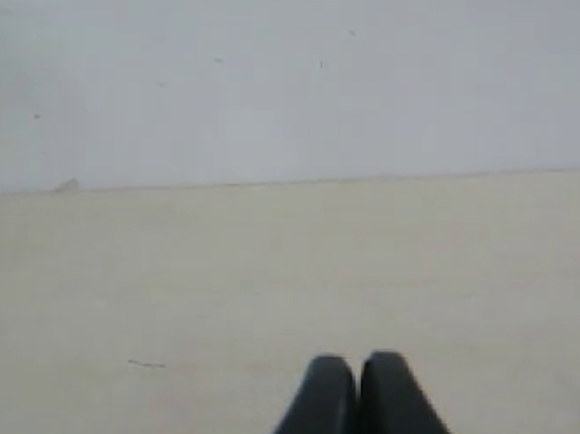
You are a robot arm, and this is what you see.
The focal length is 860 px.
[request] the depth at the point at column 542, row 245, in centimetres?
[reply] 57.9 cm from the camera.
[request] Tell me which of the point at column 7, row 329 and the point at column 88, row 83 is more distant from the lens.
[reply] The point at column 88, row 83 is farther.
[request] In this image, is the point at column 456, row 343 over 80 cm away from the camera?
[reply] Nope
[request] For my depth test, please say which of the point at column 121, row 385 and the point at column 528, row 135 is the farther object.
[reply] The more distant is the point at column 528, row 135.
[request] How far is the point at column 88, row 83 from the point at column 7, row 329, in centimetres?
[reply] It comes to 22.1 cm.
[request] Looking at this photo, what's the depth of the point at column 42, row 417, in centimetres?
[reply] I'd say 46.2 cm.
